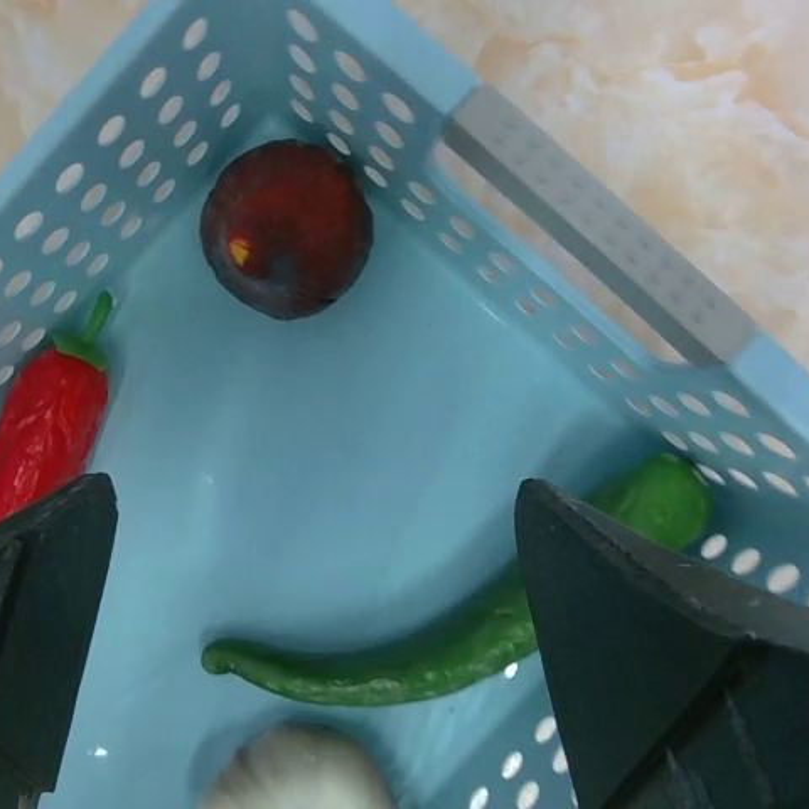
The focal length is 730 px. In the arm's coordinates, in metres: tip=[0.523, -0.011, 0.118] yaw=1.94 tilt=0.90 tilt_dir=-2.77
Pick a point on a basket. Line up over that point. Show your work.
Basket: at (324, 442)
Going straight down, the gripper lands at: (307, 471)
Error right in the image ≈ 0.006 m
Error up in the image ≈ 0.010 m
Image right, in the arm's axes = (cos(yaw), sin(yaw)) = (cos(1.94), sin(1.94)) = (-0.361, 0.933)
Image up, in the arm's axes = (-sin(yaw), cos(yaw)) = (-0.933, -0.361)
Move = error right × image right + error up × image up = 0.006 × (-0.361, 0.933) + 0.010 × (-0.933, -0.361) = (-0.011, 0.002) m
Target = tip + move = (0.523, -0.011) + (-0.011, 0.002) = (0.512, -0.009) m
Length of the move = √((-0.011)² + 0.002²) = 0.011 m
Already lined up (within 0.02 m)? 0.011 < 0.02, so yes
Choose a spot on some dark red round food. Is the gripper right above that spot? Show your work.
Dark red round food: at (283, 209)
Going straight down, the gripper lands at: (307, 471)
Error right in the image ≈ -0.006 m
Error up in the image ≈ 0.072 m
Image right, in the arm's axes = (cos(yaw), sin(yaw)) = (cos(1.94), sin(1.94)) = (-0.361, 0.933)
Image up, in the arm's axes = (-sin(yaw), cos(yaw)) = (-0.933, -0.361)
Move = error right × image right + error up × image up = -0.006 × (-0.361, 0.933) + 0.072 × (-0.933, -0.361) = (-0.065, -0.032) m
Target = tip + move = (0.523, -0.011) + (-0.065, -0.032) = (0.458, -0.043) m
Length of the move = √((-0.065)² + (-0.032)²) = 0.072 m
Lined up (within 0.02 m)? 0.072 ≥ 0.02, so no
